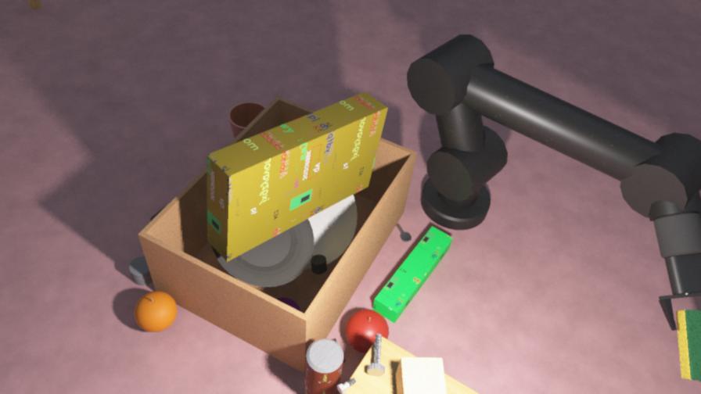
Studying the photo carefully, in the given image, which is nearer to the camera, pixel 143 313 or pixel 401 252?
pixel 143 313

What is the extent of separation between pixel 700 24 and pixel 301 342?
164.4 centimetres

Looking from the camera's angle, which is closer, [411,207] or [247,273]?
[247,273]

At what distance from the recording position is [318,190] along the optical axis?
0.965 meters

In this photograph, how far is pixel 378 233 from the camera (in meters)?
1.042

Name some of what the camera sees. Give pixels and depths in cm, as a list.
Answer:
- cap (318, 264): 98.1 cm
- cylinder (140, 271): 101.5 cm
- box (290, 173): 87.9 cm
- can (323, 367): 81.9 cm

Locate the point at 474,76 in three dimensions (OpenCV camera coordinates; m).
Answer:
(0.211, -0.206, 0.998)

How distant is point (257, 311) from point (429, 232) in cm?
38.9

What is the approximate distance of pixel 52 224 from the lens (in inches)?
43.71

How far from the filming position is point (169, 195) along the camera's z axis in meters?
1.179

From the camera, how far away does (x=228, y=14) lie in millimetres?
1632

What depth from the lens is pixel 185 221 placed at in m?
1.003

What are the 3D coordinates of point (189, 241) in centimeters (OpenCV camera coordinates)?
(-28.7, 8.0, 104.4)

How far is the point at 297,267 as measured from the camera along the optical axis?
3.204ft

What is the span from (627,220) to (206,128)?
0.934 meters

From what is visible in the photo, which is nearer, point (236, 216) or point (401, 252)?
point (236, 216)

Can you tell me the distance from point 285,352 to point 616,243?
0.706 m

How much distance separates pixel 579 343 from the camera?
102.6 centimetres
